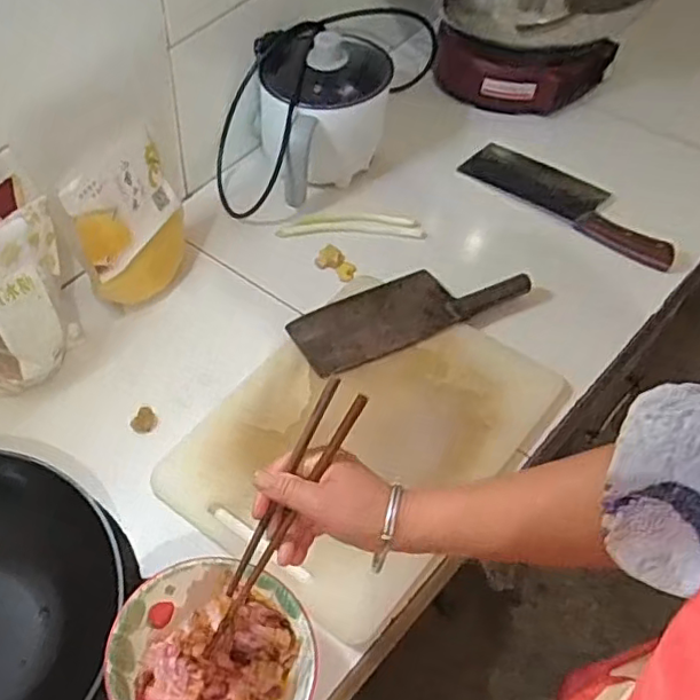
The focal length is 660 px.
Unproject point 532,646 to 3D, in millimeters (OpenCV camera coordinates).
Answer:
(352, 597, 1326)

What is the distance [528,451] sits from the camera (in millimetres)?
742

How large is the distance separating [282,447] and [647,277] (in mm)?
497

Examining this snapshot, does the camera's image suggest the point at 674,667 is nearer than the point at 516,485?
Yes

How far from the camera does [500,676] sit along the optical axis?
1299 millimetres

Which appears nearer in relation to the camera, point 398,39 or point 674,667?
point 674,667

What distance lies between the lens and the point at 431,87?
112.7 cm

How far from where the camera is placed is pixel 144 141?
77.5 cm

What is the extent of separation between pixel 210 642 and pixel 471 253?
619 mm

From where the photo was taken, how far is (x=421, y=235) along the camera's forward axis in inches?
36.79

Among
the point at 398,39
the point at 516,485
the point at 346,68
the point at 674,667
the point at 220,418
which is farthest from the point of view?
the point at 398,39

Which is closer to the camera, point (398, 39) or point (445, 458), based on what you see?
point (445, 458)

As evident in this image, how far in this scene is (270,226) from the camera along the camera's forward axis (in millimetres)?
932

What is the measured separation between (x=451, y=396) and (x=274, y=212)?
36.6 cm

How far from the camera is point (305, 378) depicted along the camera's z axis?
0.757 metres

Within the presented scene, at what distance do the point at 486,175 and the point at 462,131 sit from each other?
9.2cm

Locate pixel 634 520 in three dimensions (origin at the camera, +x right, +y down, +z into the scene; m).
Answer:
(0.163, 0.106, 0.422)

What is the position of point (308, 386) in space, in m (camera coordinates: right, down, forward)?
(-0.052, 0.046, 0.756)

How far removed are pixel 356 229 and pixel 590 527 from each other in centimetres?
57.2

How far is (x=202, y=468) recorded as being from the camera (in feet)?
2.208

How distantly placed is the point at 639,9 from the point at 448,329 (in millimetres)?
510

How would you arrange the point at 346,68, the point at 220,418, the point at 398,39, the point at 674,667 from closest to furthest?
the point at 674,667
the point at 220,418
the point at 346,68
the point at 398,39

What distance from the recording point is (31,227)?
25.68 inches
